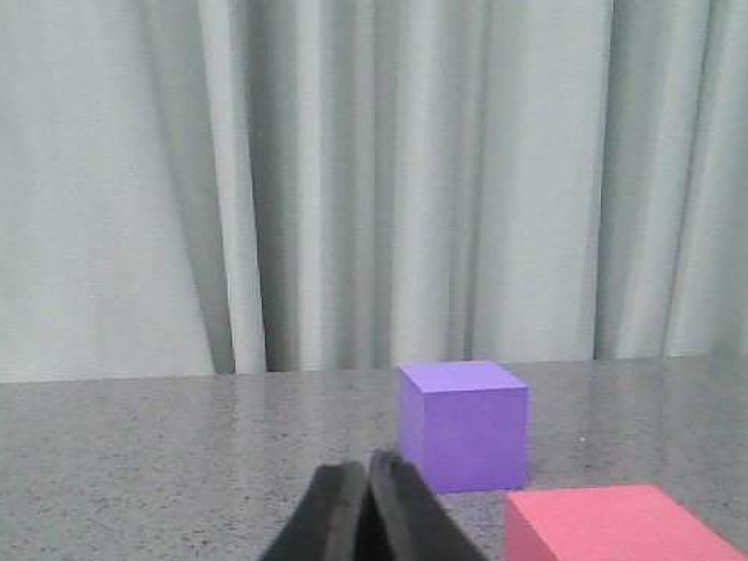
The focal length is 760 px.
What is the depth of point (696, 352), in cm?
74.1
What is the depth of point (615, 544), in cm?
24.9
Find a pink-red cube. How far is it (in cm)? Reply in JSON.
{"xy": [612, 558], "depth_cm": 24.0}
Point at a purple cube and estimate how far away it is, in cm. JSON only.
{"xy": [463, 409], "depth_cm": 41.6}
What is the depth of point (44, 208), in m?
0.62
